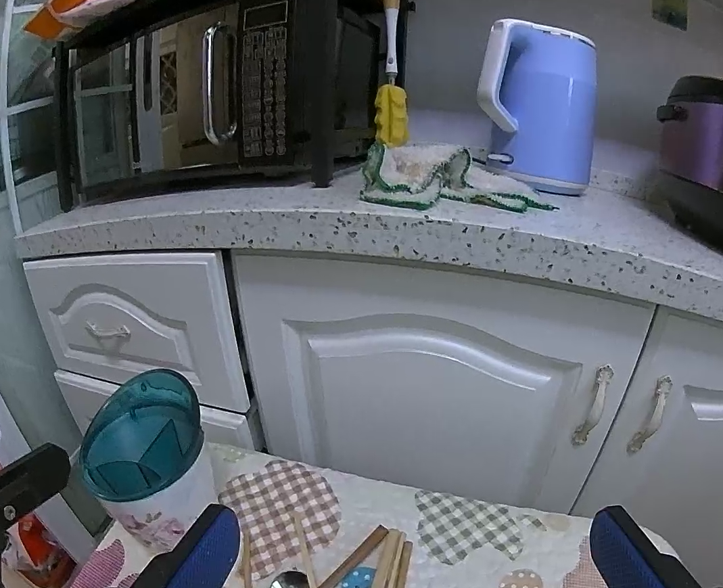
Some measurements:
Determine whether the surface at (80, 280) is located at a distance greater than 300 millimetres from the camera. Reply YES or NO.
YES.
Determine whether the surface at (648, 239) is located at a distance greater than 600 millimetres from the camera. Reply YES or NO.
NO.
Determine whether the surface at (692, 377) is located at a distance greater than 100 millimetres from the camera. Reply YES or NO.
YES.
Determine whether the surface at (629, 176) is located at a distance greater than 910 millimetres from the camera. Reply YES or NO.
NO.
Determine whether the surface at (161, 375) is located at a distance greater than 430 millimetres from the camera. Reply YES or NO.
NO.
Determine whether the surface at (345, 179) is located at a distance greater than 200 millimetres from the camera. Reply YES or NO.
YES.
